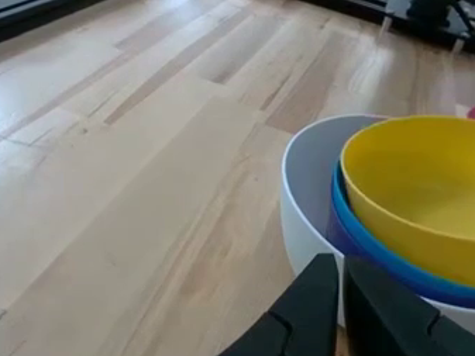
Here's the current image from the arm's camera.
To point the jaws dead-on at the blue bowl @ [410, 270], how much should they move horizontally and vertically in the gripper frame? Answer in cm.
3.7 right, then 3.9 down
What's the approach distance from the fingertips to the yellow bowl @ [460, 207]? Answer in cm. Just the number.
16.7
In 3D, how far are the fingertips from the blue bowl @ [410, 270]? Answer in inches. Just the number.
3.8
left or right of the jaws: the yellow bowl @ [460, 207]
right
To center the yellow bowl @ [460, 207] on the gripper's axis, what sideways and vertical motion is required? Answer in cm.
8.7 right, then 4.2 down
